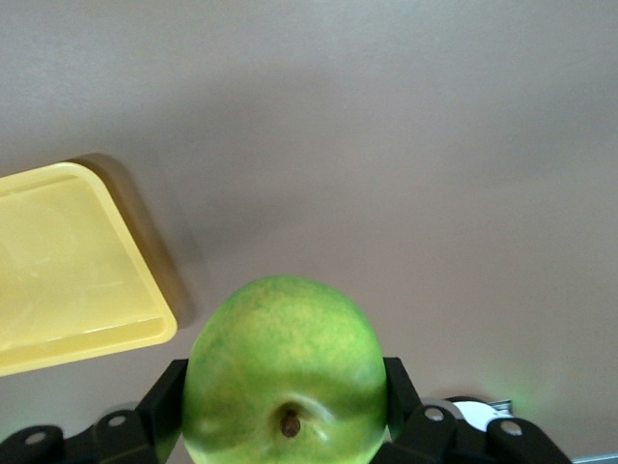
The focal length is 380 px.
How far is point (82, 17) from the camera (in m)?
0.354
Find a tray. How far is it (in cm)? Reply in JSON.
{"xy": [82, 297], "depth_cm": 50.1}
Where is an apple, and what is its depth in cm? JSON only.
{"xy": [286, 381], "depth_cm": 12.3}
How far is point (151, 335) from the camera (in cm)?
50.9
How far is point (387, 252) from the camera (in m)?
0.484
